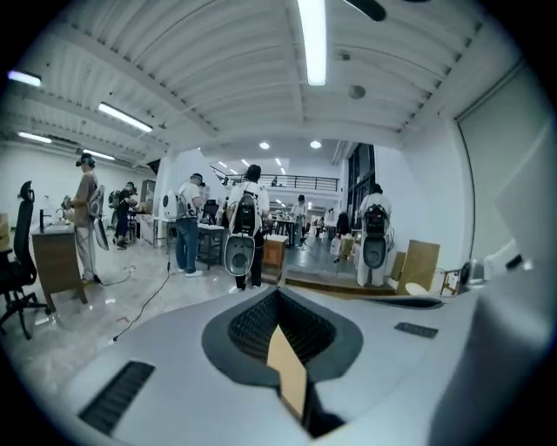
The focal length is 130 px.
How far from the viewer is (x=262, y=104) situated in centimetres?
173.9

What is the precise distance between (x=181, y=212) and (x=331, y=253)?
139.98 inches

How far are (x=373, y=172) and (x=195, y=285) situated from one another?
16.956 ft

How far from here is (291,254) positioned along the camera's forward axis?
10.060 feet

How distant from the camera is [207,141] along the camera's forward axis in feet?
8.458

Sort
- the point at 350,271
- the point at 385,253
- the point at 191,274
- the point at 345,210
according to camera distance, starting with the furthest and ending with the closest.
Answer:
1. the point at 345,210
2. the point at 350,271
3. the point at 191,274
4. the point at 385,253

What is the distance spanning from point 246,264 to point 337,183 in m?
5.069

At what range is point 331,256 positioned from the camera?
322.0 centimetres

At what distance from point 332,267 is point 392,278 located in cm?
114.9

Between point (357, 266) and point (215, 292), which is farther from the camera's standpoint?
point (357, 266)

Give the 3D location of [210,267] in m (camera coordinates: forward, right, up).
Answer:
(2.307, -1.286, -0.876)

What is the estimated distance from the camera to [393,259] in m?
1.855

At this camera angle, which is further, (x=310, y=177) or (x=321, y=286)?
(x=310, y=177)

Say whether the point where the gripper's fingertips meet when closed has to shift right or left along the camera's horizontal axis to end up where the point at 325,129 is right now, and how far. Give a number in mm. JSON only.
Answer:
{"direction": "right", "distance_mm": 863}

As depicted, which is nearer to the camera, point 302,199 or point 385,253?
point 385,253

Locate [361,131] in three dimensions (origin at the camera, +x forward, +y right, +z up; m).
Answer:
(1.844, 1.519, 1.643)

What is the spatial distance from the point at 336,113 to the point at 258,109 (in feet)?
4.332

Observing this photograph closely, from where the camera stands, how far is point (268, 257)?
1.975m

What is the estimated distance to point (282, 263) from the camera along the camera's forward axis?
2.196 m

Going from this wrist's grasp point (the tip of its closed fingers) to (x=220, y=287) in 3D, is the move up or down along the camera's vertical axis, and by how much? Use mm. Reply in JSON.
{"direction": "down", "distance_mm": 891}

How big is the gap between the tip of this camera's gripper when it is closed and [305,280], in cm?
202.2

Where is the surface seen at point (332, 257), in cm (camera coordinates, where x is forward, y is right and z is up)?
(313.5, 139.4, -88.7)

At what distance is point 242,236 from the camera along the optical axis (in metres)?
1.499

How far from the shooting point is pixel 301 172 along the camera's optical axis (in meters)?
5.362

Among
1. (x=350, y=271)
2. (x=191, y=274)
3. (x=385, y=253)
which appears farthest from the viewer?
(x=350, y=271)

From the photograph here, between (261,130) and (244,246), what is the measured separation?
2199 mm

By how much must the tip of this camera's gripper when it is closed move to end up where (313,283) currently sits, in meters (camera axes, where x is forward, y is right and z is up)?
(1.713, 0.540, -0.859)
